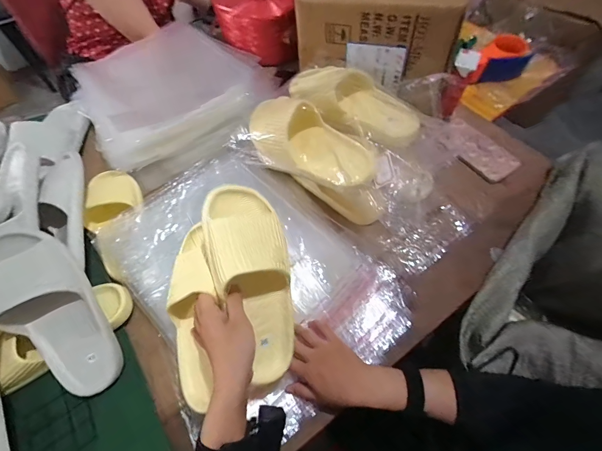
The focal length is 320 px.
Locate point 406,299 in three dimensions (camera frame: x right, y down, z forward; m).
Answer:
(0.168, 0.118, 0.509)

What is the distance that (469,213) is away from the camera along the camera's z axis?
57.6cm

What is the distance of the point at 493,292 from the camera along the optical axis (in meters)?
0.517

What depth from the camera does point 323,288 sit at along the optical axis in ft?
1.705

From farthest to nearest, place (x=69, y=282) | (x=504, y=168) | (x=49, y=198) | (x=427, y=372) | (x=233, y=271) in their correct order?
(x=504, y=168), (x=49, y=198), (x=69, y=282), (x=427, y=372), (x=233, y=271)

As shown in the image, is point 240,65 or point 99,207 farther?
point 240,65

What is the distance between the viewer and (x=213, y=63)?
2.444 ft

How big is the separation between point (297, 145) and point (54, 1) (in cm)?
90.6

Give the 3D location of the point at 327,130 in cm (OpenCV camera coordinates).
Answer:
(4.2, -15.4, 51.9)

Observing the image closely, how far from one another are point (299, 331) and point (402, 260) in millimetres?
212

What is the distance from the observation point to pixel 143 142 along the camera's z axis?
639 mm

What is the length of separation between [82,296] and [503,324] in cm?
64.4

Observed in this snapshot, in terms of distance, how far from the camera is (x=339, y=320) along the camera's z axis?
502 mm

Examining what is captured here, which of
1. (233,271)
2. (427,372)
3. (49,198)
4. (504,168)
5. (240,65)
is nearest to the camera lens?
(233,271)

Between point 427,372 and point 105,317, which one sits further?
point 105,317

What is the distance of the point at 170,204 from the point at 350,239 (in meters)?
0.334

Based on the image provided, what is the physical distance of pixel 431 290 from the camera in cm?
52.1

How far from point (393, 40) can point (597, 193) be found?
0.422 metres

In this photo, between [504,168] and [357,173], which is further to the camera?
[504,168]

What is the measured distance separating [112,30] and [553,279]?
47.11 inches

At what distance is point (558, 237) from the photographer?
0.524 metres

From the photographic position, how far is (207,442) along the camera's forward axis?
316 millimetres

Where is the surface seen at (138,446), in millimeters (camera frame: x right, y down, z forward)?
(-226, 309, 447)
